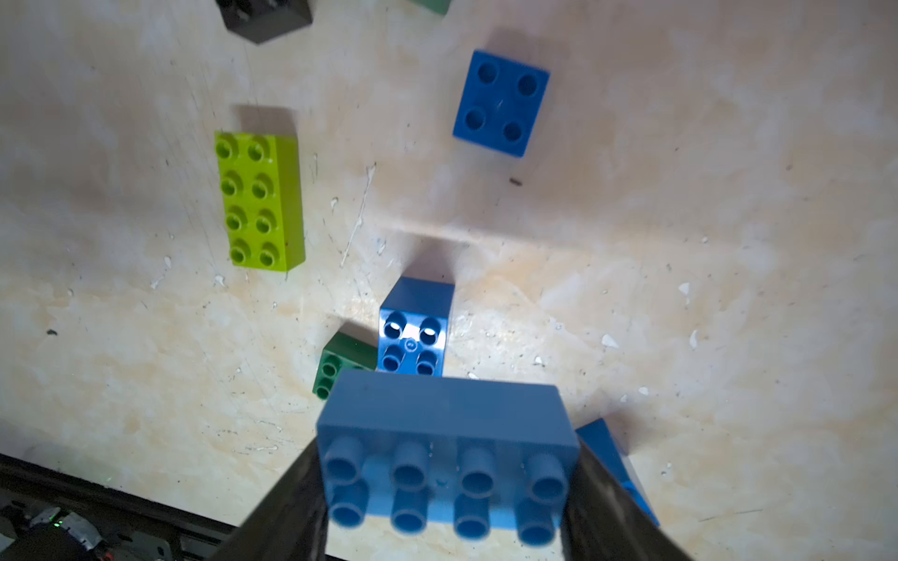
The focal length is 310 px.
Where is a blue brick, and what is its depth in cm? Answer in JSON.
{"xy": [459, 452], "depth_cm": 7.5}
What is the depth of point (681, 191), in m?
0.145
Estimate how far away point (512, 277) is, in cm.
16.9
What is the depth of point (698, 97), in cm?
13.4
